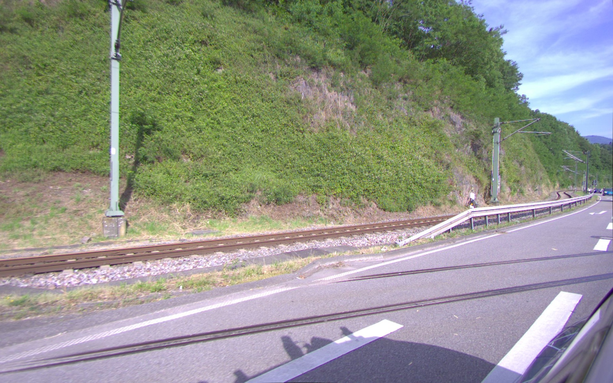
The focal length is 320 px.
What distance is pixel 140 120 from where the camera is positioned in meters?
14.5

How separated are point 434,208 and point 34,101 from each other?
22.7 meters

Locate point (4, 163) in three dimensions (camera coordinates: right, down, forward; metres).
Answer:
(-11.00, -0.88, 11.71)

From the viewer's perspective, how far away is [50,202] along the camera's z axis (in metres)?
10.5

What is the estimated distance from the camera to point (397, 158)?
2212 cm

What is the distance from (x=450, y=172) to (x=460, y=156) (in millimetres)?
3249

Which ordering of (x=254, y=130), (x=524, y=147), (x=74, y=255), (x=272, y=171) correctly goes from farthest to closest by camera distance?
(x=524, y=147) > (x=254, y=130) > (x=272, y=171) > (x=74, y=255)

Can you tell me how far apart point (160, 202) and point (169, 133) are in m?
4.63

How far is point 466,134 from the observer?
102 feet

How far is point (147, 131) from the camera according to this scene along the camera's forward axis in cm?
1469

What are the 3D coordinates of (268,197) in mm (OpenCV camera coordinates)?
(-1522, 425, 14122)

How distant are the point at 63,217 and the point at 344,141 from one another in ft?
48.9

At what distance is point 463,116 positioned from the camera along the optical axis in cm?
3327

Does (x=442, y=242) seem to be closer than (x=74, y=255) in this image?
No

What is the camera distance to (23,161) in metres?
11.9

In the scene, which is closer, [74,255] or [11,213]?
[74,255]

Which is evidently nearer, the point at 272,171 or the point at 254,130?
the point at 272,171

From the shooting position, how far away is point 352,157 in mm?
19453

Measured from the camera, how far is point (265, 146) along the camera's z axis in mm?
17877

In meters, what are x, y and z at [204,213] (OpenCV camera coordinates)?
(-3.87, 0.98, 12.49)

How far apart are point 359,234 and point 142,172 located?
9.17 meters

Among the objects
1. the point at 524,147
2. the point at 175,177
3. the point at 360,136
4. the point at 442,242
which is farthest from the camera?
the point at 524,147

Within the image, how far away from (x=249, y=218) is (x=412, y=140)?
17.1 meters
